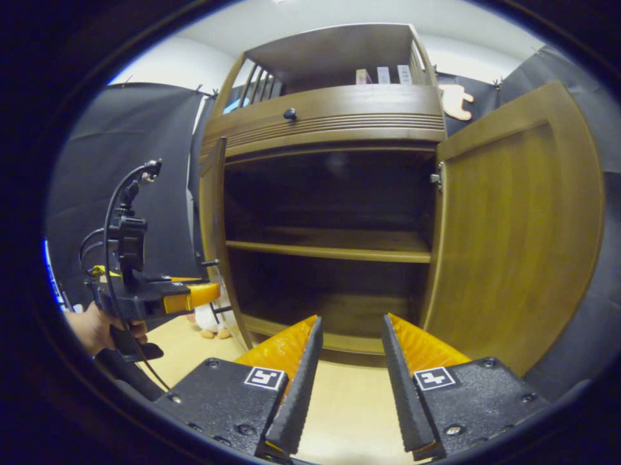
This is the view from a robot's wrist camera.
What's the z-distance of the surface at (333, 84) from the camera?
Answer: Approx. 68.0 cm
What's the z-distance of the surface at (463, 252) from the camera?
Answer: Approx. 21.0 cm
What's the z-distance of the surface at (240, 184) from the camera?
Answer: Approx. 60.7 cm
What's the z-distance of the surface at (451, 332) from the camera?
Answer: Approx. 21.2 cm
